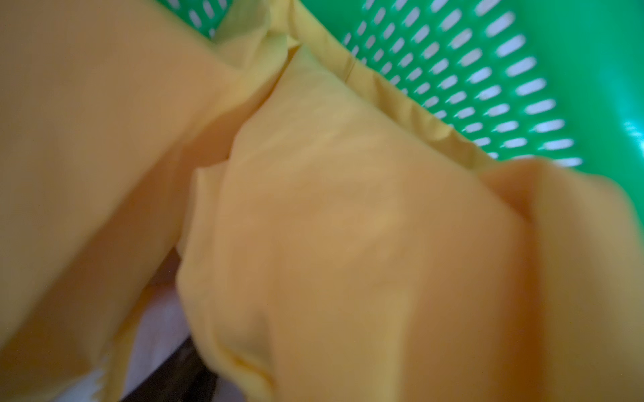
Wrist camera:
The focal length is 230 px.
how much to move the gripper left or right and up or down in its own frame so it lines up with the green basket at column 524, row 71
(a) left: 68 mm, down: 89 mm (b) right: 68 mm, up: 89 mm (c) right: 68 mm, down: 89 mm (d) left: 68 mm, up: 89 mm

(b)

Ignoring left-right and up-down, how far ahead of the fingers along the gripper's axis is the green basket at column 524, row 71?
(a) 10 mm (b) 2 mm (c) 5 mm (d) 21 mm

(d)

